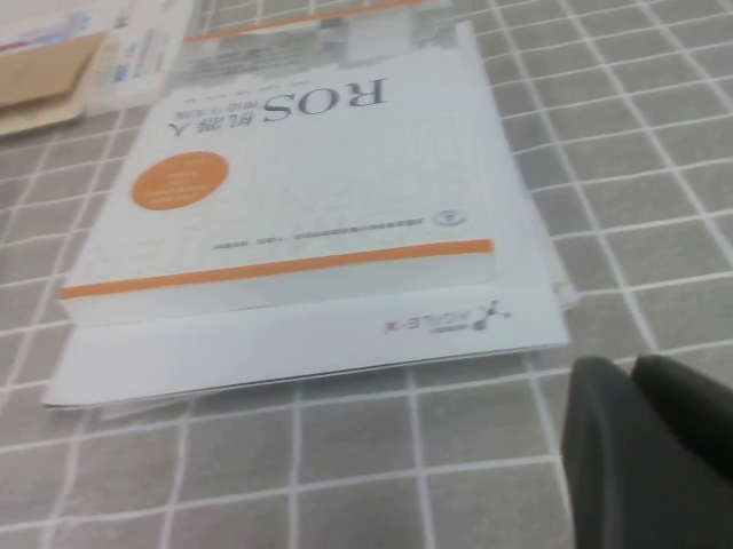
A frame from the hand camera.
Do you think the white book at x=298, y=170 or the spot at pixel x=235, y=69 is closer to the camera?
=> the white book at x=298, y=170
How far off is the spot at pixel x=678, y=337 from the white book at x=298, y=170?
=> 191 millimeters
Between the spot at pixel x=235, y=69 and the spot at pixel x=72, y=419, how far is it?
=> 253 millimeters
Compute the norm of the vector from the spot at pixel x=401, y=424 to the spot at pixel x=567, y=64.
=> 297 millimeters
